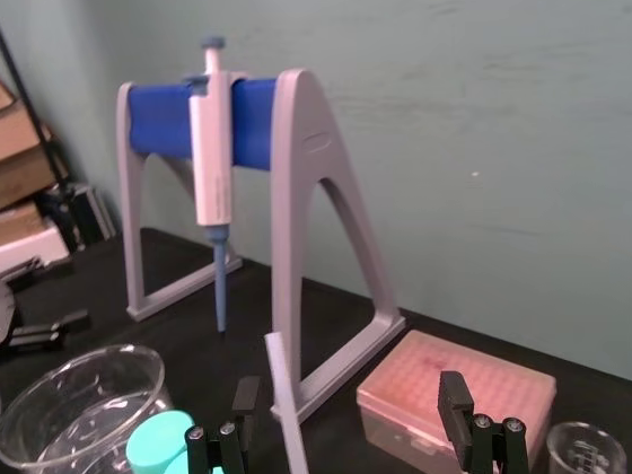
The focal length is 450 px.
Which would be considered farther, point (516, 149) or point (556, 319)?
point (556, 319)

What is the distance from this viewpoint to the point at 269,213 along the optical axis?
3.339 feet

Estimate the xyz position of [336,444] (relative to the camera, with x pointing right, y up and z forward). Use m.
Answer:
(0.017, -0.164, 0.353)

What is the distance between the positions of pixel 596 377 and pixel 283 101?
13.28 inches

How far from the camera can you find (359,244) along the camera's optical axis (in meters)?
0.401

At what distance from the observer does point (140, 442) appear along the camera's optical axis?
0.739 ft

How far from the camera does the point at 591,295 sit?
0.626 meters

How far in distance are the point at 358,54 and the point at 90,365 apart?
1.948 feet

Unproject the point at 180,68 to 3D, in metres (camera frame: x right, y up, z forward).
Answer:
(-0.314, 0.391, 1.025)

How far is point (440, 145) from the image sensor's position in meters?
0.680

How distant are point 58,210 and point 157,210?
0.493 meters

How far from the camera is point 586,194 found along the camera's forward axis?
0.573 m

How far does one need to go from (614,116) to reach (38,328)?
2.111 feet

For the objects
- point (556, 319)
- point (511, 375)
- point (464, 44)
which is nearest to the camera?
point (511, 375)

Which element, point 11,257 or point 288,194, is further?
point 11,257

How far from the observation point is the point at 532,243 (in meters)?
0.651

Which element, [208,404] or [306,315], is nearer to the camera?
[208,404]

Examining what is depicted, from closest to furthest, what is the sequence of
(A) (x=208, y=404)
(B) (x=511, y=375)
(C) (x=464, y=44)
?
(B) (x=511, y=375) → (A) (x=208, y=404) → (C) (x=464, y=44)

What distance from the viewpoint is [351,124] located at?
775 millimetres

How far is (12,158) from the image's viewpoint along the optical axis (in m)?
1.571

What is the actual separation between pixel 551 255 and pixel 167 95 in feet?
1.823

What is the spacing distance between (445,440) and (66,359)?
0.435 m

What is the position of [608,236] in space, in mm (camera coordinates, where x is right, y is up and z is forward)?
(389, 1, 577)
